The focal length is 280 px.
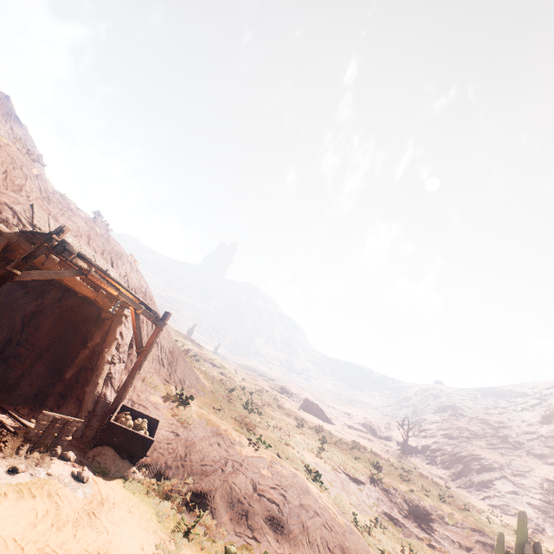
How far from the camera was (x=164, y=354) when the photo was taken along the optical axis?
569 inches

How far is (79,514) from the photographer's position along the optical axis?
5.74m

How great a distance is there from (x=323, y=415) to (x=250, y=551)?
158 feet

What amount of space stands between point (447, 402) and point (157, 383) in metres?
80.1

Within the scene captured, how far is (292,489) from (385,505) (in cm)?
1256

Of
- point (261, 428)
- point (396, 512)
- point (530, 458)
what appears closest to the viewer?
point (261, 428)

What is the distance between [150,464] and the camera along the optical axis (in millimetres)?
8922

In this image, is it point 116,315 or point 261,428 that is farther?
point 261,428

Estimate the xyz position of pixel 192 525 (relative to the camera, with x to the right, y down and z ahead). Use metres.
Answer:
(-2.21, 6.51, 7.25)

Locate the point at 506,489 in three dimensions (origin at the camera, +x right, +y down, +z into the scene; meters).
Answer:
(30.10, 27.83, 36.28)

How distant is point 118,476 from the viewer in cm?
792

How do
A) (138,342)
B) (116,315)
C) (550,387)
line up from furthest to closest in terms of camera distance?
(550,387)
(116,315)
(138,342)

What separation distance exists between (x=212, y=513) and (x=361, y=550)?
5.84m

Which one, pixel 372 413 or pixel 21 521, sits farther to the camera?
pixel 372 413

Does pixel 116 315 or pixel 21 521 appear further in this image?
pixel 116 315

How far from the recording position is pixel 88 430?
928 cm

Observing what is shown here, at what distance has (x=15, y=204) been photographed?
348 inches

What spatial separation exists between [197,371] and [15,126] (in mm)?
39585

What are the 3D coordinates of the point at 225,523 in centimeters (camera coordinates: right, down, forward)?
(-148, 708, 797)

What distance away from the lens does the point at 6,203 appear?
8.58m

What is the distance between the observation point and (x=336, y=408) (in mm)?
69562

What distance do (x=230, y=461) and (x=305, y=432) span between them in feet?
62.7

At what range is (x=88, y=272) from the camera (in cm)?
805
